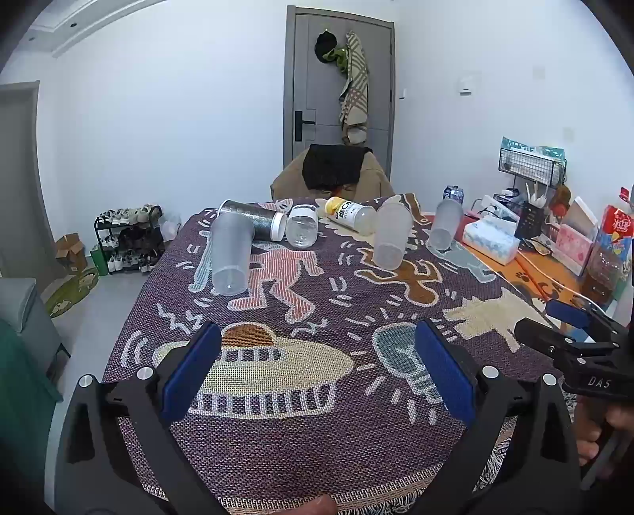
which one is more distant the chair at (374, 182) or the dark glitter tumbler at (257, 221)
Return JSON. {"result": "chair"}
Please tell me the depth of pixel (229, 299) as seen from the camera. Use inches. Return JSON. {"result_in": 13.7}
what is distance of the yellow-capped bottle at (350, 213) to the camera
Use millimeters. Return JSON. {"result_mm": 558}
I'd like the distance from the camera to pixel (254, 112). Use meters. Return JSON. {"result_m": 1.544}
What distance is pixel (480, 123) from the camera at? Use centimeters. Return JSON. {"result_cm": 91.3}
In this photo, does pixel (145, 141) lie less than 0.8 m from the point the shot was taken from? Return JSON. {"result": false}
